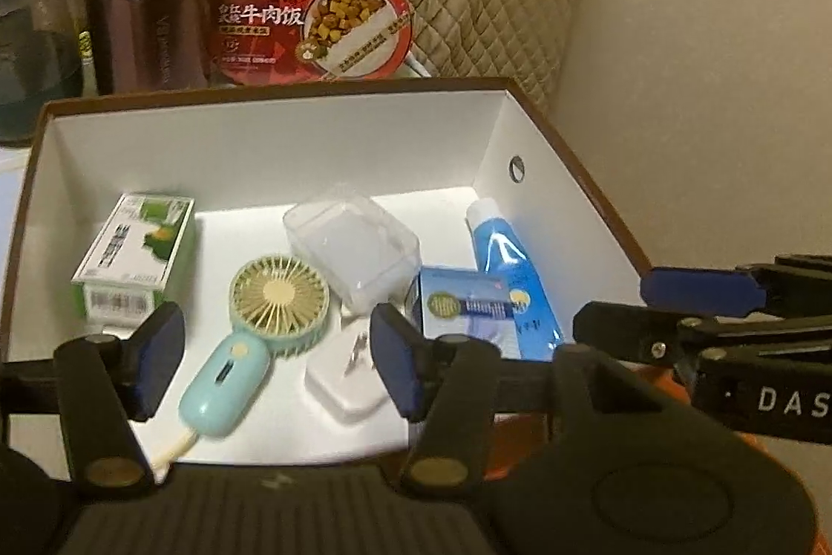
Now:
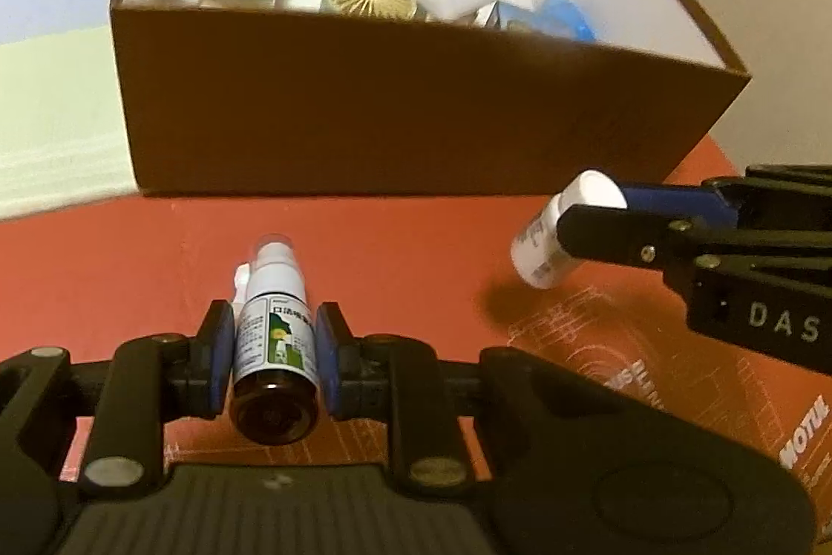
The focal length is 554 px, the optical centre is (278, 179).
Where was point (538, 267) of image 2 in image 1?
out of view
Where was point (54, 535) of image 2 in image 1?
on the gripper
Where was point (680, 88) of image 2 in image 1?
hidden
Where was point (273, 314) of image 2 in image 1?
out of view
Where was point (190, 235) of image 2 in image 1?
out of view
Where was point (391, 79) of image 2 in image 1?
hidden
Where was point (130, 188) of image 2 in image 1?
hidden
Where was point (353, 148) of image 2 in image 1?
hidden
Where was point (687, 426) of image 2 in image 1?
on the gripper
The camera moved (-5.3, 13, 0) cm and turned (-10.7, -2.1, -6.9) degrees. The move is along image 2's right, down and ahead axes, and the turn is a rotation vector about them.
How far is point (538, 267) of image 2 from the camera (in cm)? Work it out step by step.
Match in image 1: out of view, so can't triangulate
Depth by eye ≈ 19.3 cm
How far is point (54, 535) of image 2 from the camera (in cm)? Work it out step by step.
Match in image 1: it moves with the camera, so can't triangulate
Depth by eye ≈ 4.7 cm
